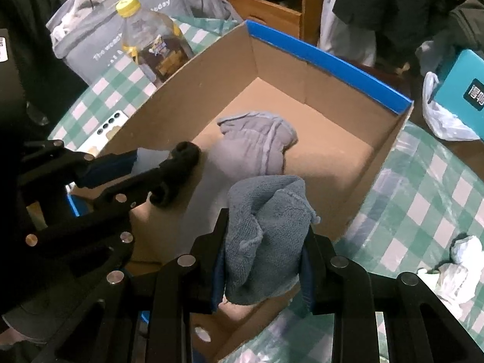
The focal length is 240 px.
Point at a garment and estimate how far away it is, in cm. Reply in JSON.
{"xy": [271, 215], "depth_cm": 10.0}
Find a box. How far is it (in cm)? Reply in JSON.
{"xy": [346, 117], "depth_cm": 28.8}
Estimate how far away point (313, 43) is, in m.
0.782
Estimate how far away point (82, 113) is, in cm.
38.0
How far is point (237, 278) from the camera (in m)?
0.086
